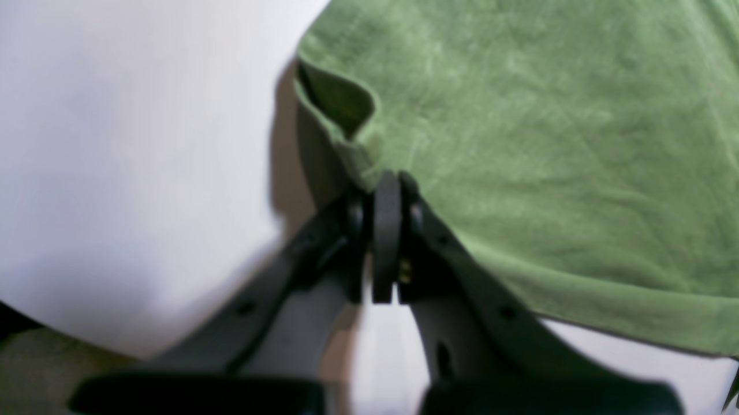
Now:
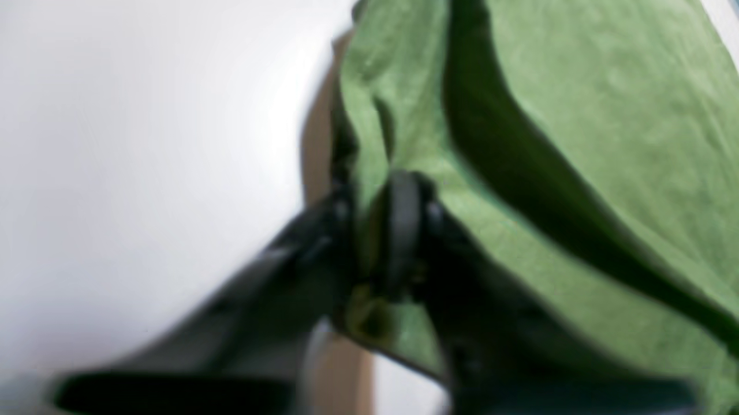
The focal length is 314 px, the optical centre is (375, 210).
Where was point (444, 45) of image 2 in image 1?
out of view
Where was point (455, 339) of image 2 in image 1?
on the gripper
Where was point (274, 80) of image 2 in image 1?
out of view
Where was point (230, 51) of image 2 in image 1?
out of view
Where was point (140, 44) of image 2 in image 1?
out of view
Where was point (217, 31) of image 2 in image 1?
out of view
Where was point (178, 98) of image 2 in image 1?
out of view
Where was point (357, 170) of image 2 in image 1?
moved
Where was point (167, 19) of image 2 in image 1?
out of view
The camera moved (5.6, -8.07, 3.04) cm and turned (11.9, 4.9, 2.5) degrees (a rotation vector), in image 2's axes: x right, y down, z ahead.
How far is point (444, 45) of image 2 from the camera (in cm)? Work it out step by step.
In image 1: out of view, so can't triangulate
Estimated depth ~ 13.8 cm
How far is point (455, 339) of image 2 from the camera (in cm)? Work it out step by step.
In image 1: it moves with the camera, so can't triangulate
Estimated depth ~ 7.7 cm
